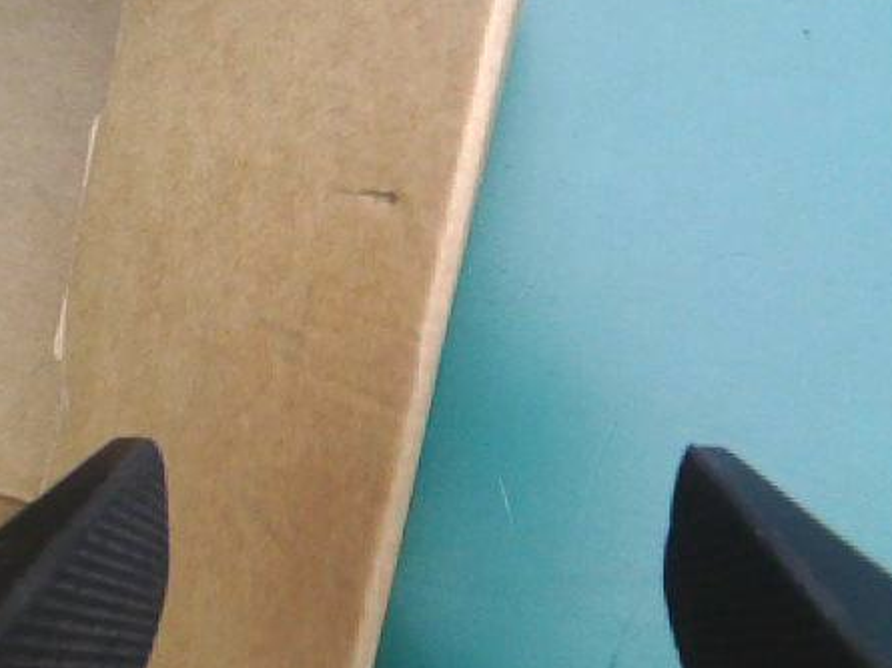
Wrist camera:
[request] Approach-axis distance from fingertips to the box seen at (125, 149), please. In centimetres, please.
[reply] 12.2 cm
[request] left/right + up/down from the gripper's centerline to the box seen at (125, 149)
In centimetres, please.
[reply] left: 6.7 cm and up: 1.4 cm
